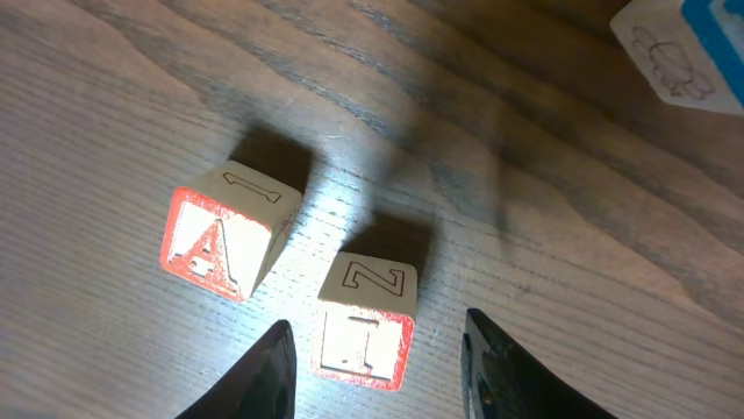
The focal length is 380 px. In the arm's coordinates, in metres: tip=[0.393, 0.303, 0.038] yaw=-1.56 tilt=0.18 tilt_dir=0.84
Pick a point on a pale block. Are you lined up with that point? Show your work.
Pale block: pixel (680, 35)
Spot straight below the gripper: (374, 312)
Gap right in the picture: about 0.064 m
Gap up in the picture: about 0.073 m
Picture right, in the arm's axes = (cos(yaw), sin(yaw)) = (cos(-1.56), sin(-1.56)) = (0.011, -1.000)
Picture up, in the arm's axes = (-sin(yaw), cos(yaw)) = (1.000, 0.011)
Move = gap right * picture right + gap up * picture up = 0.064 * (0.011, -1.000) + 0.073 * (1.000, 0.011) = (0.074, -0.063) m
Target = tip + move = (0.393, 0.303) + (0.074, -0.063) = (0.467, 0.240) m
Distance to move = sqrt(0.074^2 + (-0.063)^2) = 0.097 m
Lined up (within 0.02 m)? 0.097 >= 0.02, so no
